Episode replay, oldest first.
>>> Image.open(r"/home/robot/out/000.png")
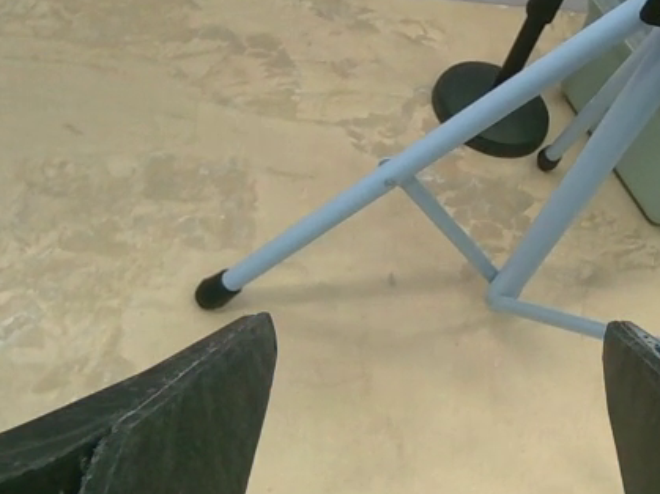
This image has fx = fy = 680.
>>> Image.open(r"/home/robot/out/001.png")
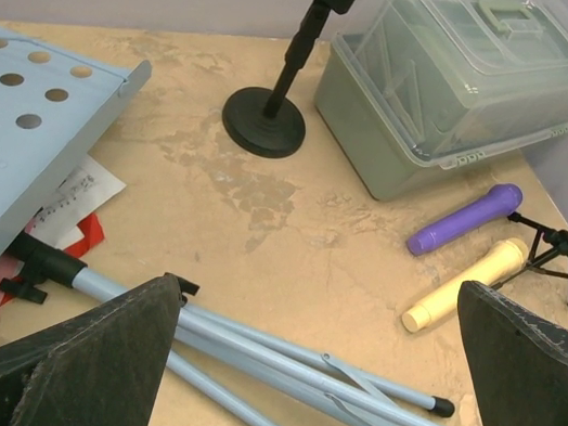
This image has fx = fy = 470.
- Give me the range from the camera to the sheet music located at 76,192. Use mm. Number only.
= 473
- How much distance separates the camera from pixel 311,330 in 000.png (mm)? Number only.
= 442
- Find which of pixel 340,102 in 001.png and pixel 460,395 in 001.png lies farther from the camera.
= pixel 340,102 in 001.png
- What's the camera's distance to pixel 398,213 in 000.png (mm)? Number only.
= 512
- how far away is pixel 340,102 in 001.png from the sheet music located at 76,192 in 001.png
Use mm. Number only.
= 329
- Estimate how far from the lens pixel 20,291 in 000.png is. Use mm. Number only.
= 425
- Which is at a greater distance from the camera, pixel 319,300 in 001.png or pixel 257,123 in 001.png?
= pixel 257,123 in 001.png
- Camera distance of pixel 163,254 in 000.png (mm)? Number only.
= 456
